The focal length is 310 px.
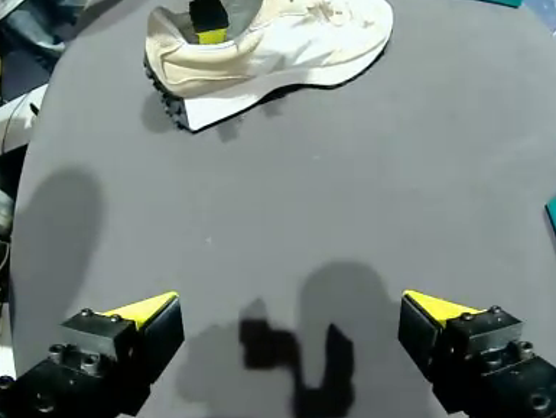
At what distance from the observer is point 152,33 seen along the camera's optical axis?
212 millimetres

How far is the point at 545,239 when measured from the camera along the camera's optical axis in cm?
23.4

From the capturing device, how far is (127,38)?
37.0 centimetres

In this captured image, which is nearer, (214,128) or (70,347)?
(70,347)

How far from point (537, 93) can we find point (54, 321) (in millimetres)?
674

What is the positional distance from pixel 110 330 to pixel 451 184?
294 mm

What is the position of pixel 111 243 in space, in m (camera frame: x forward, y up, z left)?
(0.258, -0.035, 0.156)

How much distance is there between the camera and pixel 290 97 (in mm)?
308

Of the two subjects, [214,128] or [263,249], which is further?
[214,128]

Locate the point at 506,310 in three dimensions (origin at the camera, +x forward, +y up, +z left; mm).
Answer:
(215, -99, -210)

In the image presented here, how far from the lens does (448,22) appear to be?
36.2 centimetres

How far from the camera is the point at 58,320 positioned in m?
0.230

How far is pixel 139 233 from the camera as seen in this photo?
10.27 inches

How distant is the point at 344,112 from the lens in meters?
0.299

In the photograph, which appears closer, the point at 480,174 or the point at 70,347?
the point at 70,347

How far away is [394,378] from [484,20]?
0.559 meters

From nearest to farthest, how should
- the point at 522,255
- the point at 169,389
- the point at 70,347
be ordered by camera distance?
the point at 70,347
the point at 169,389
the point at 522,255

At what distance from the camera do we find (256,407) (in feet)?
0.670

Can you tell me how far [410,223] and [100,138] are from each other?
338mm

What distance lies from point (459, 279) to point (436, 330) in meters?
0.186

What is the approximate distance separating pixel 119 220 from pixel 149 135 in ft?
0.317

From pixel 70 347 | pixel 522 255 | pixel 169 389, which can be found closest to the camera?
pixel 70 347

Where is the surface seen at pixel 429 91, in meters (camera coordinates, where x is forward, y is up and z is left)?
(0.306, 0.134, -0.176)
